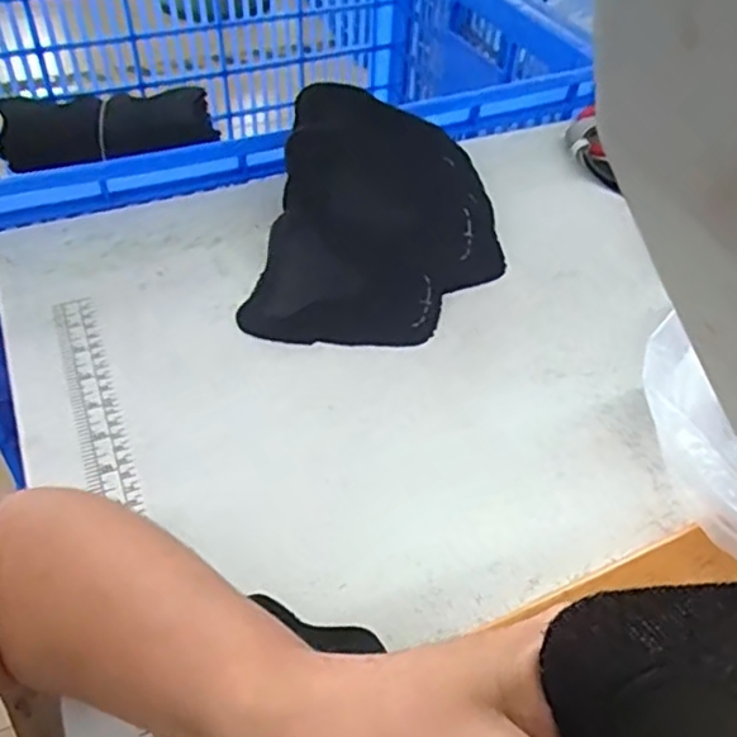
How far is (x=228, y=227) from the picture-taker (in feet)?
2.014

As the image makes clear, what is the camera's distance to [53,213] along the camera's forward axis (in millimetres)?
617

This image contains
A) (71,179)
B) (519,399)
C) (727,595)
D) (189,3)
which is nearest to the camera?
(727,595)

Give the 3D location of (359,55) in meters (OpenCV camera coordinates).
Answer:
(-0.015, -0.499, 1.216)

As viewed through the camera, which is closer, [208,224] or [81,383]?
[81,383]

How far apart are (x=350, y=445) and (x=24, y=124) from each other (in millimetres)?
719

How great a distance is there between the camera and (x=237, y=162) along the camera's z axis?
0.650 metres

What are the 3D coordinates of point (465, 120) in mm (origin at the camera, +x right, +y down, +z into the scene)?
(95, -244, 753)

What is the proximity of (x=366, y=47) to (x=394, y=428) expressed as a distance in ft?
3.026

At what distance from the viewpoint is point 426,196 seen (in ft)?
1.873

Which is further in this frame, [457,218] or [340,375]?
[457,218]

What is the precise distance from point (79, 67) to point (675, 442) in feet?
8.956

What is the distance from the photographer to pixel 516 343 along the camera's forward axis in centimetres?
51.9

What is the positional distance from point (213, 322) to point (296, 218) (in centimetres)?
10.6

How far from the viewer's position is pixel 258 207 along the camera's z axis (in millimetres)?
629

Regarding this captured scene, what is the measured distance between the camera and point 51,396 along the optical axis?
47.1 cm

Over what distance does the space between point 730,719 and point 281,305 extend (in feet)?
1.370

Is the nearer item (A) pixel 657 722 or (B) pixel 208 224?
(A) pixel 657 722

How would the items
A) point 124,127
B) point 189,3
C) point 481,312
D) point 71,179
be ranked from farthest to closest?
point 189,3, point 124,127, point 71,179, point 481,312

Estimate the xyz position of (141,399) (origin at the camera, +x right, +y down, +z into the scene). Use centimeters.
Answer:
(-14.1, 1.9, 47.5)

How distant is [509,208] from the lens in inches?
25.30

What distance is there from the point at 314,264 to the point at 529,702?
0.414m

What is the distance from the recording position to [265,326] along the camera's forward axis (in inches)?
20.54
